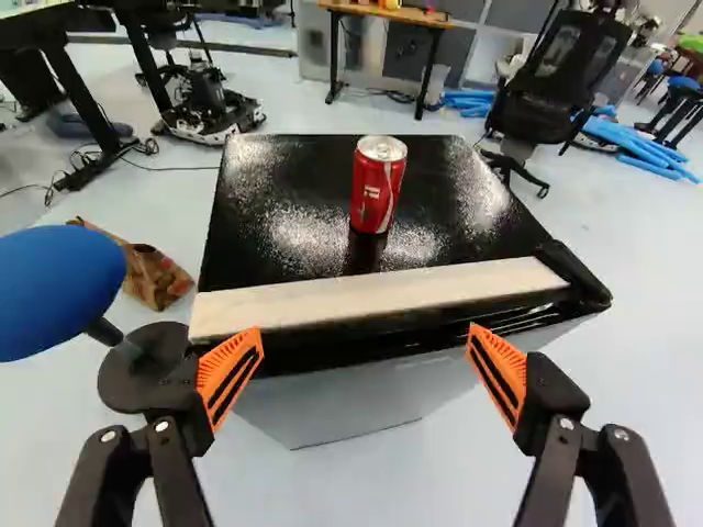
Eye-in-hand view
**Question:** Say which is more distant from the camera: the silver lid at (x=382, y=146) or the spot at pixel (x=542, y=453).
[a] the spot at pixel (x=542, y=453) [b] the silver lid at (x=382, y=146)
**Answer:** b

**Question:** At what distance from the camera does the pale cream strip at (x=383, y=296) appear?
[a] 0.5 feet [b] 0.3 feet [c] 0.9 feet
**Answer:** c

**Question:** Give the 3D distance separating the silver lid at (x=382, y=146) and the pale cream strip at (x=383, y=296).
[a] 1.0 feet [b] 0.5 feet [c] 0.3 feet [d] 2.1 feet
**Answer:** b

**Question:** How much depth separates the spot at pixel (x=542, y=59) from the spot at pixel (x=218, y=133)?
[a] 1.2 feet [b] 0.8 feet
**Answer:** a

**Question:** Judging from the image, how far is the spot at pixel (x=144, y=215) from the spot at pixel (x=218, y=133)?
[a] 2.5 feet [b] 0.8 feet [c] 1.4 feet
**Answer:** a

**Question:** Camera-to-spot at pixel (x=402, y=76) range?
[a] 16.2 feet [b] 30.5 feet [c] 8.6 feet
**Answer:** c

